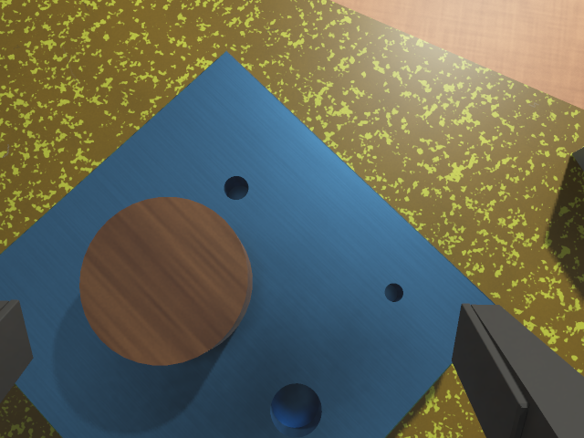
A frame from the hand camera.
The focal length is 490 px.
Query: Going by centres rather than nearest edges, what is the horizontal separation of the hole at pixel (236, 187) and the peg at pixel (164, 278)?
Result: 4 centimeters
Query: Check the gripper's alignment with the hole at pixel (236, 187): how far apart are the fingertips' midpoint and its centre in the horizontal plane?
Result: 5 centimeters
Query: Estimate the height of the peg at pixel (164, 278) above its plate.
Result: 2 centimeters
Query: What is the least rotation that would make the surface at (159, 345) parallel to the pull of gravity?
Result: 90 deg
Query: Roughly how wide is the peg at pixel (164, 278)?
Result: 5 centimeters
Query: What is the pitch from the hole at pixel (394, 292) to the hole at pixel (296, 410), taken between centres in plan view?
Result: 5 centimeters
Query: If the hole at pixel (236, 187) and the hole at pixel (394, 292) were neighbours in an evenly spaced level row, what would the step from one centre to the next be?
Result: 7 centimeters
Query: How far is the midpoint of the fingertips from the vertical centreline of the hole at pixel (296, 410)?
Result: 3 centimeters
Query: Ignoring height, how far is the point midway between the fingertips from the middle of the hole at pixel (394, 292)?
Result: 5 centimeters
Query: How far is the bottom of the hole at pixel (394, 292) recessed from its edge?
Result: 1 centimeter
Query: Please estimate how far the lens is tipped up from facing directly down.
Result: 10 deg
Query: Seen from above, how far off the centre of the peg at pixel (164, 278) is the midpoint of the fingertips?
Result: 3 centimeters
